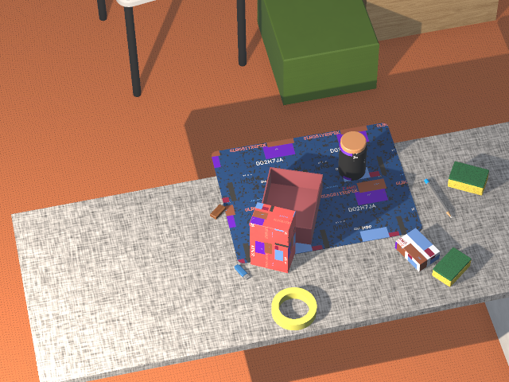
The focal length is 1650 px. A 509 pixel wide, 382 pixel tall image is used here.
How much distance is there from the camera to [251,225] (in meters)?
3.996

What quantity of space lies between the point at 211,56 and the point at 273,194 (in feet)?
4.969

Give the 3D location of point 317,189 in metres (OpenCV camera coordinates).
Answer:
(0.163, -0.003, 4.265)

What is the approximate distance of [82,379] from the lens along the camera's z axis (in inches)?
155.29

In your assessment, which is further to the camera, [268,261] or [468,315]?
[468,315]

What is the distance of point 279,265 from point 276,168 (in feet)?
0.915

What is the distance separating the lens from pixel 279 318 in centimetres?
400.0

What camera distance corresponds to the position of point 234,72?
5635 mm

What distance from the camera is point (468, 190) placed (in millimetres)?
4254

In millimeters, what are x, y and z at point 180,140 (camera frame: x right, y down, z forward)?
(-243, -167, 5454)

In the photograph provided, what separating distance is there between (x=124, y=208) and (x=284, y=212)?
1.534 ft

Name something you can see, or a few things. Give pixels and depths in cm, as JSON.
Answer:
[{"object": "box", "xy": [272, 237], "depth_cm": 400.9}]

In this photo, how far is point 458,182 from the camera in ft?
13.921

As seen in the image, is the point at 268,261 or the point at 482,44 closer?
the point at 268,261

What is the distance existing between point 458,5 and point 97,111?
1286 millimetres

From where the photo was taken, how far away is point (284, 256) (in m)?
4.057

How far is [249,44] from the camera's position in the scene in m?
5.715

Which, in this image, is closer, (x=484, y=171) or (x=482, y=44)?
(x=484, y=171)
